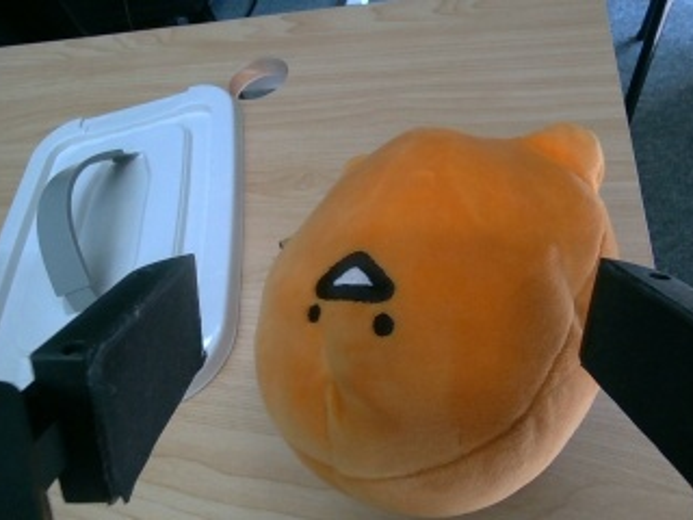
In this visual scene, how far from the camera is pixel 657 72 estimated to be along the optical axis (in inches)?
42.67

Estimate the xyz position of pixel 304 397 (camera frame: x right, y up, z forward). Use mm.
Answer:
(-12, -40, 137)

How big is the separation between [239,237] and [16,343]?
142mm

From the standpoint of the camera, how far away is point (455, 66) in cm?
32.3

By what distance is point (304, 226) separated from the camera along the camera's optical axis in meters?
0.163

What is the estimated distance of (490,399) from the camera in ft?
0.389

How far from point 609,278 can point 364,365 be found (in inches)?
2.45

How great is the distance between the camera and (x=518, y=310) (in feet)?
0.404

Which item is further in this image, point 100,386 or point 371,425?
point 371,425

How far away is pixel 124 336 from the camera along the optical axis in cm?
6.9

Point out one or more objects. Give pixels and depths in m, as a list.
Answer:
- orange plush toy [438, 315]: 0.124 m
- white lid [118, 261]: 0.283 m

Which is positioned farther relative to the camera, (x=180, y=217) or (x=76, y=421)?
(x=180, y=217)

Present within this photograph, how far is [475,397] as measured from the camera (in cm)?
11.9

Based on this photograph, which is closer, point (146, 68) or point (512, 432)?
point (512, 432)

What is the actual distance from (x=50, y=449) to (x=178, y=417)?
18.5cm

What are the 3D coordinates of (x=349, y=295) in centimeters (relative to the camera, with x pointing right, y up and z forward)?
(0.1, -1.0, 13.3)

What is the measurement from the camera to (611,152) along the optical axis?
0.849ft

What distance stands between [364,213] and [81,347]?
0.311 feet
